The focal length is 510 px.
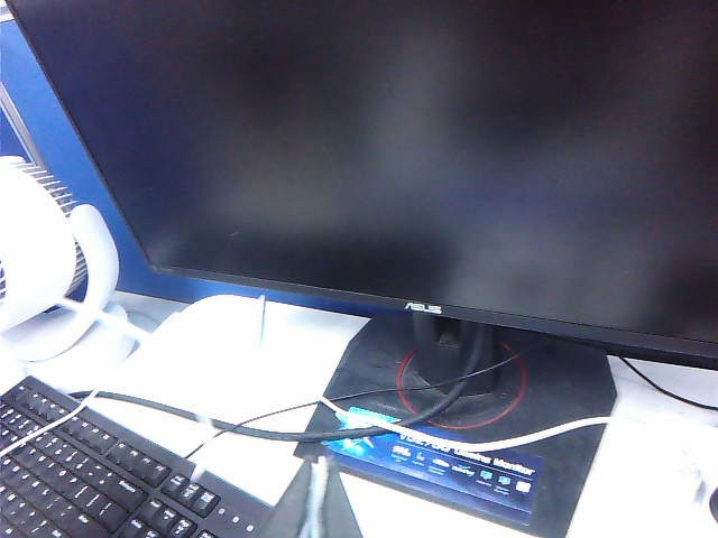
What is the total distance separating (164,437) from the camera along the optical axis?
51.5 cm

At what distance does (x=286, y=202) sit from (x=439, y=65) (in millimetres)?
160

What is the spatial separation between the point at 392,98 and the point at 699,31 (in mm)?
148

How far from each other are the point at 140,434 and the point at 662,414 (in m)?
0.493

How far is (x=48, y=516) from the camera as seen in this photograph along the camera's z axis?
17.30 inches

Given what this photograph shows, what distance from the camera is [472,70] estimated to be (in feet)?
0.866

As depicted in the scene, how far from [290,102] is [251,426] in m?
0.328

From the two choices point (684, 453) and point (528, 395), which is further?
point (528, 395)

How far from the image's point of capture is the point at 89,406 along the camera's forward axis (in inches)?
22.48

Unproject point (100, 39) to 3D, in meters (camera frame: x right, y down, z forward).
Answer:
(-0.188, -0.161, 0.363)

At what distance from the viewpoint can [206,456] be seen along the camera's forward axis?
0.485m

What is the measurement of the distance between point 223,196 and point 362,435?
0.242 metres

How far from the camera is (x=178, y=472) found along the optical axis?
457 millimetres

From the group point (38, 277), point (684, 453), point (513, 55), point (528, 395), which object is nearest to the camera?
point (513, 55)

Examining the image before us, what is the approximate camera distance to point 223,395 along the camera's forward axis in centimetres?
55.4

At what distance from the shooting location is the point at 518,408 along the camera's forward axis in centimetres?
45.6

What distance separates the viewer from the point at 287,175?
0.365m

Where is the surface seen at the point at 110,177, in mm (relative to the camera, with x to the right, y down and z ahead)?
(-232, -82, 466)

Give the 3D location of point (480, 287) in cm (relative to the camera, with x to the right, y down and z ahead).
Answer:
(7.9, 1.4, 35.2)

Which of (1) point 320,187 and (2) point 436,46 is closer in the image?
(2) point 436,46

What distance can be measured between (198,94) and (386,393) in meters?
0.314

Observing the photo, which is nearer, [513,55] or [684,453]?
[513,55]

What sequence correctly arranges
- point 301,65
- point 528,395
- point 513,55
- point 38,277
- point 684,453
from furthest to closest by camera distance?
point 38,277 > point 528,395 > point 684,453 > point 301,65 > point 513,55
